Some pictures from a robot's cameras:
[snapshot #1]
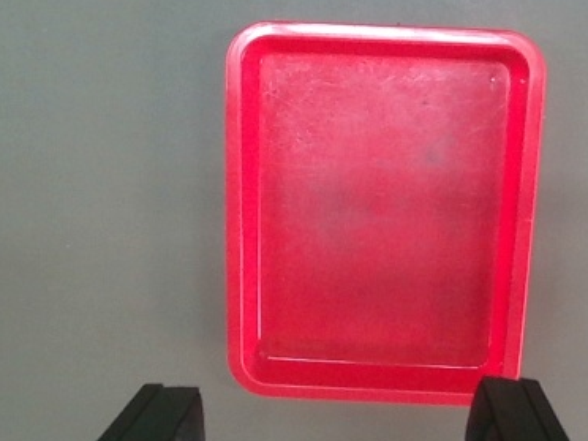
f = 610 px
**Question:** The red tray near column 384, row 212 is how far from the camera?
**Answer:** That's 54.9 cm.

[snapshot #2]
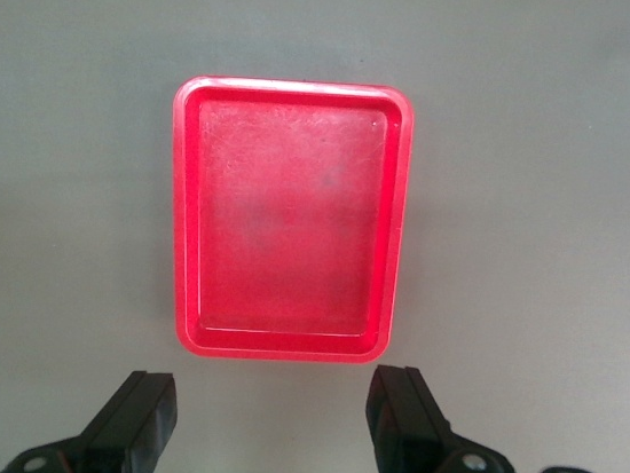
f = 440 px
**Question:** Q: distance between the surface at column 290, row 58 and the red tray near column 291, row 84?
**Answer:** I get 3.5 cm.

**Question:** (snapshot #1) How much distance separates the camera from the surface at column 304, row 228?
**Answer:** 56.5 cm from the camera.

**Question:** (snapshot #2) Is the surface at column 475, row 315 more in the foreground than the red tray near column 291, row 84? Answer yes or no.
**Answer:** no

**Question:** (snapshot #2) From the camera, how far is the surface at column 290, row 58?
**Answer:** The camera is 50.0 cm from the surface at column 290, row 58.

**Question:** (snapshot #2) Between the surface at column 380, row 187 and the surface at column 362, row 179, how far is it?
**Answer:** My estimate is 2.4 cm.

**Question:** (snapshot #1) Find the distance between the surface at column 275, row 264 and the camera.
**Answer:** The surface at column 275, row 264 sits about 57.7 cm away.

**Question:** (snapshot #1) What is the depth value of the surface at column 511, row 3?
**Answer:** 49.4 cm, roughly.

